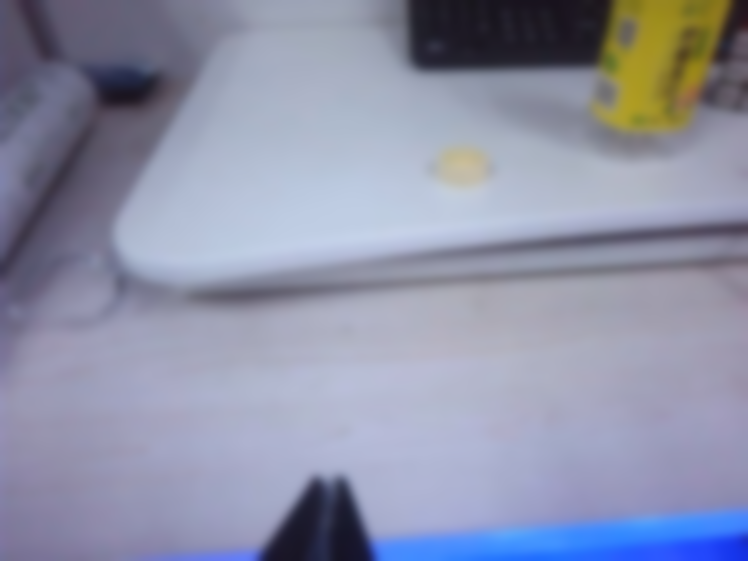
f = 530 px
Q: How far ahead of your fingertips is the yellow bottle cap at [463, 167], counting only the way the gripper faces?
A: ~27.0 centimeters
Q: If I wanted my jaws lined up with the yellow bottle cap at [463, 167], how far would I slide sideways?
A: 5.8 centimeters right
